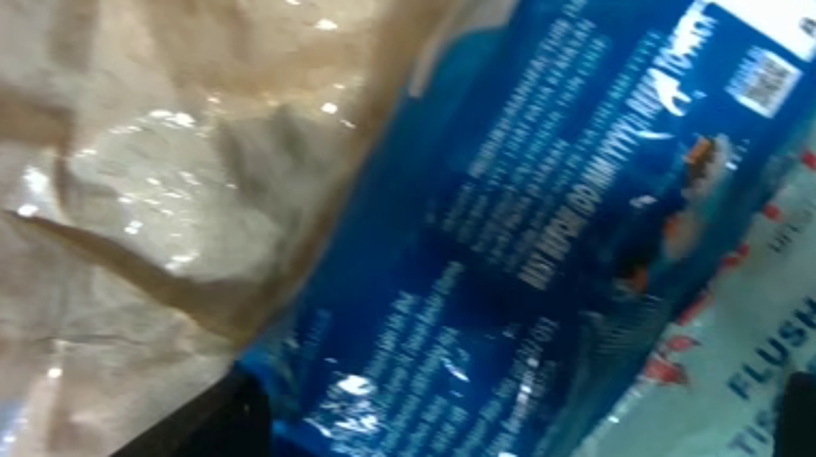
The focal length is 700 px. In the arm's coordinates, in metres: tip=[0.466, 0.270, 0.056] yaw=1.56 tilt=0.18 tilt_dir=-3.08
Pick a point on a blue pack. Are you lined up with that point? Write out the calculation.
Blue pack: pixel (660, 26)
Going straight down, the gripper lands at: (504, 411)
Offset right in the picture ≈ 0.017 m
Offset up in the picture ≈ 0.052 m
Picture right, in the arm's axes = (cos(yaw), sin(yaw)) = (cos(1.56), sin(1.56)) = (0.011, 1.000)
Picture up, in the arm's axes = (-sin(yaw), cos(yaw)) = (-1.000, 0.011)
Move = offset right × picture right + offset up × picture up = 0.017 × (0.011, 1.000) + 0.052 × (-1.000, 0.011) = (-0.052, 0.018) m
Target = tip + move = (0.466, 0.270) + (-0.052, 0.018) = (0.414, 0.288) m
Length of the move = √((-0.052)² + 0.018²) = 0.055 m
Lined up (within 0.02 m)? 0.055 ≥ 0.02, so no
